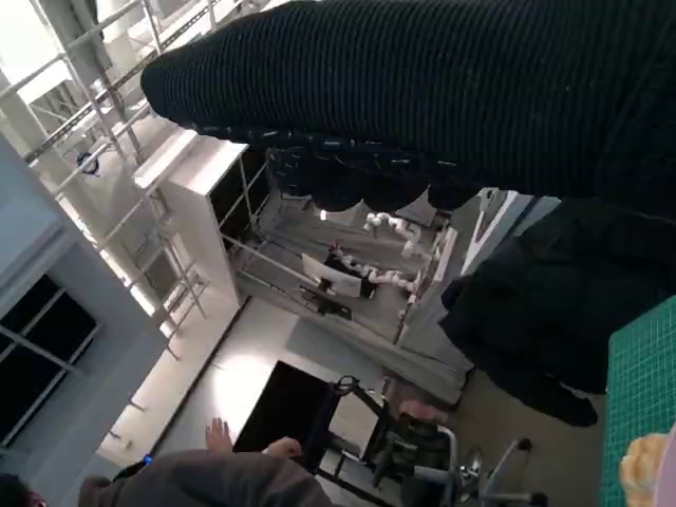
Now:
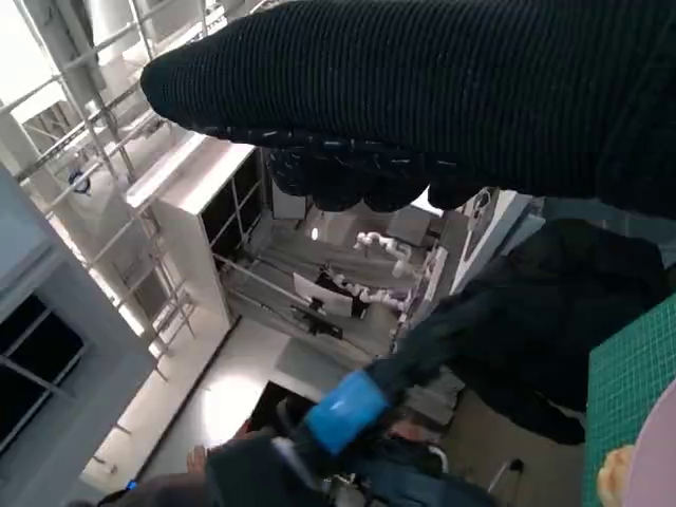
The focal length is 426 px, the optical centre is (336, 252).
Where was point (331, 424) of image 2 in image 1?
moved
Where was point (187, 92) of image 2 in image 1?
on the gripper
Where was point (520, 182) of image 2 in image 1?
on the gripper
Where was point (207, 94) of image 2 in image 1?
on the gripper
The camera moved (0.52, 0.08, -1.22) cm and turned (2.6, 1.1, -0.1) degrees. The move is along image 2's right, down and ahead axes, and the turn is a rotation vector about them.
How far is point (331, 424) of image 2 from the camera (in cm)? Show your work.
Same point in image 1: it moved, so can't triangulate
Estimated depth ≈ 24.6 cm
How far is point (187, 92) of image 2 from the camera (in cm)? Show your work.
Same point in image 1: it moves with the camera, so can't triangulate
Estimated depth ≈ 8.0 cm
